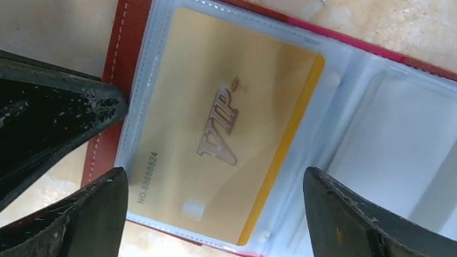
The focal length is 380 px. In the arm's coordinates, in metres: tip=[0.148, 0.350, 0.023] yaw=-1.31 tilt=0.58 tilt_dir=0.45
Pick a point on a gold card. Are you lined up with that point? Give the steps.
Gold card: at (222, 129)
Where the gripper would land: (216, 170)
Gap right in the picture ≈ 0.002 m
Gap up in the picture ≈ 0.018 m
Picture right, in the arm's axes = (cos(yaw), sin(yaw)) = (cos(-1.31), sin(-1.31)) = (0.258, -0.966)
Picture up, in the arm's axes = (-sin(yaw), cos(yaw)) = (0.966, 0.258)
Move = gap right * picture right + gap up * picture up = 0.002 * (0.258, -0.966) + 0.018 * (0.966, 0.258) = (0.018, 0.003) m
New position = tip + move = (0.148, 0.350) + (0.018, 0.003) = (0.166, 0.353) m
Distance to move = sqrt(0.018^2 + 0.003^2) = 0.018 m
Lined up (within 0.02 m)? 0.018 < 0.02, so yes
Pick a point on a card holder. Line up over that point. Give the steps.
Card holder: at (127, 22)
Where the gripper would land: (216, 170)
Gap right in the picture ≈ -0.035 m
Gap up in the picture ≈ 0.057 m
Picture right, in the arm's axes = (cos(yaw), sin(yaw)) = (cos(-1.31), sin(-1.31)) = (0.258, -0.966)
Picture up, in the arm's axes = (-sin(yaw), cos(yaw)) = (0.966, 0.258)
Move = gap right * picture right + gap up * picture up = -0.035 * (0.258, -0.966) + 0.057 * (0.966, 0.258) = (0.046, 0.049) m
New position = tip + move = (0.148, 0.350) + (0.046, 0.049) = (0.194, 0.399) m
Distance to move = sqrt(0.046^2 + 0.049^2) = 0.067 m
Lined up before moving (within 0.02 m)? 0.067 >= 0.02, so no
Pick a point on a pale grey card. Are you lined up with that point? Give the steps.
Pale grey card: at (425, 150)
Where the gripper would land: (216, 170)
Gap right in the picture ≈ 0.079 m
Gap up in the picture ≈ 0.012 m
Picture right, in the arm's axes = (cos(yaw), sin(yaw)) = (cos(-1.31), sin(-1.31)) = (0.258, -0.966)
Picture up, in the arm's axes = (-sin(yaw), cos(yaw)) = (0.966, 0.258)
Move = gap right * picture right + gap up * picture up = 0.079 * (0.258, -0.966) + 0.012 * (0.966, 0.258) = (0.032, -0.073) m
New position = tip + move = (0.148, 0.350) + (0.032, -0.073) = (0.180, 0.277) m
Distance to move = sqrt(0.032^2 + (-0.073)^2) = 0.080 m
Lined up (within 0.02 m)? 0.080 >= 0.02, so no
